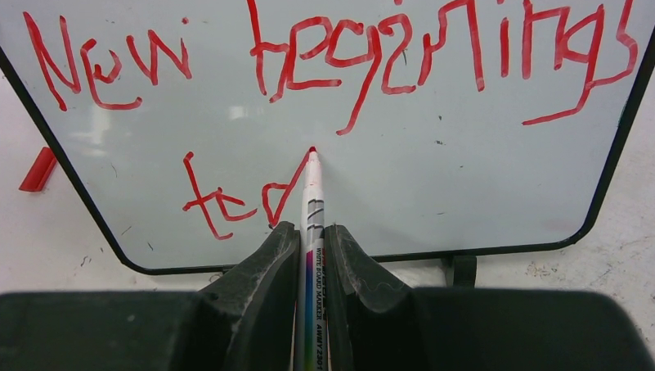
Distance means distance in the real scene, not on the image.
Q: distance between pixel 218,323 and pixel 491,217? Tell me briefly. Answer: Approximately 198 millimeters.
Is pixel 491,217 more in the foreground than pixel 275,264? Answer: no
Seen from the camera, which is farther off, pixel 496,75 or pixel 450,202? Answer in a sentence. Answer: Pixel 450,202 is farther.
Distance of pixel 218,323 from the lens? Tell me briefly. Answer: About 40 millimeters from the camera.
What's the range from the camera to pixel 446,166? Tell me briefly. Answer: Maybe 188 millimeters.
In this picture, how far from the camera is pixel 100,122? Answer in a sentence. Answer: It's about 176 millimeters away.
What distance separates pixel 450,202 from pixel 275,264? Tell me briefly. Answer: Around 135 millimeters.
